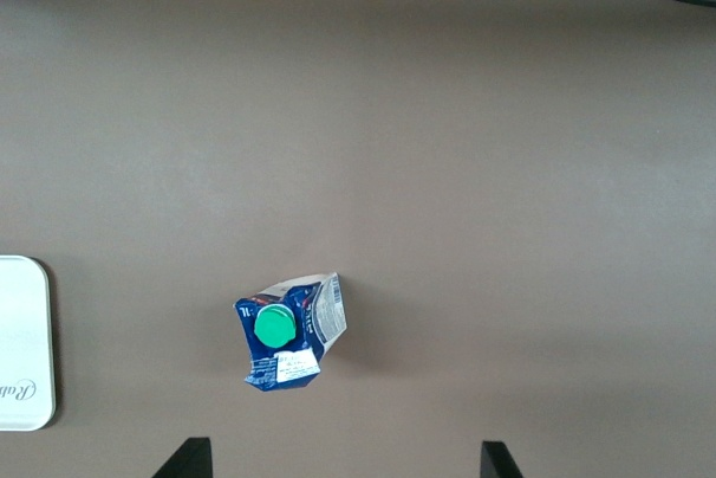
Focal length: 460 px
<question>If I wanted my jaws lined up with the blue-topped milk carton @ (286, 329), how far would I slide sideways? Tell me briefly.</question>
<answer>That's 2.4 inches left.</answer>
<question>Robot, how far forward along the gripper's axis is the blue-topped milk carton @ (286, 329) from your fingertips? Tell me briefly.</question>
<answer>Around 7.6 inches forward.</answer>
